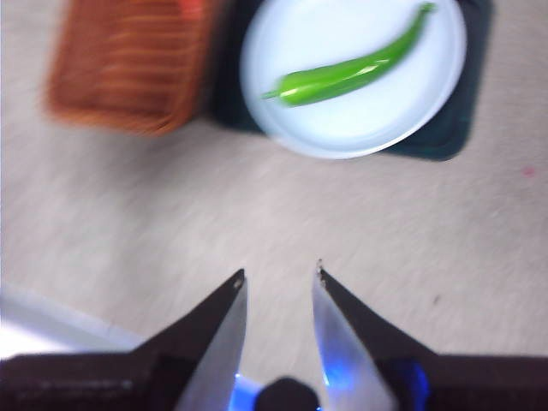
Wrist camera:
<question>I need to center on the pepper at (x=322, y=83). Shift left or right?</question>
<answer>Right.</answer>
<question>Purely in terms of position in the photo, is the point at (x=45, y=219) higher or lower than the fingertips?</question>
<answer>Higher.</answer>
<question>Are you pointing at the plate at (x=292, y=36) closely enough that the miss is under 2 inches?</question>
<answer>No.</answer>
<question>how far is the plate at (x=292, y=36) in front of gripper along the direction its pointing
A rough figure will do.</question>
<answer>13 inches.</answer>
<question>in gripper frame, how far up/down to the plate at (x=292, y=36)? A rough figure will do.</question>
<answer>Up: 4 inches.</answer>
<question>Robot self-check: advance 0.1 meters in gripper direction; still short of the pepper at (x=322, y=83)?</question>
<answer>Yes.</answer>
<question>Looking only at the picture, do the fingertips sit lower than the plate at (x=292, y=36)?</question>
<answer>Yes.</answer>
